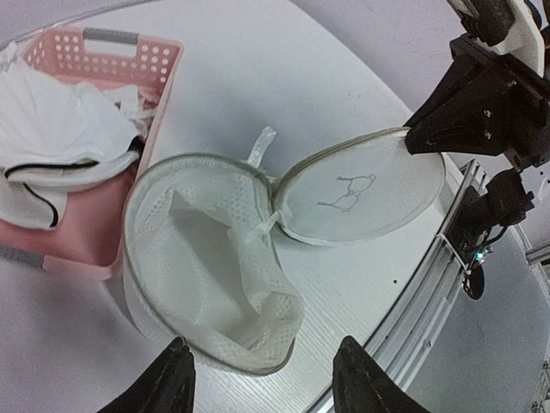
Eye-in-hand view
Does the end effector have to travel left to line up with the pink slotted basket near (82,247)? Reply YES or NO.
YES.
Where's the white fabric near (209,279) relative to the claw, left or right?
Left.
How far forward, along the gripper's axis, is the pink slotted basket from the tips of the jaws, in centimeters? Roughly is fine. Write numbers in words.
Fifteen centimetres.
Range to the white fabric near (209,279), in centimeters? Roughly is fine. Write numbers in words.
Twenty-six centimetres.
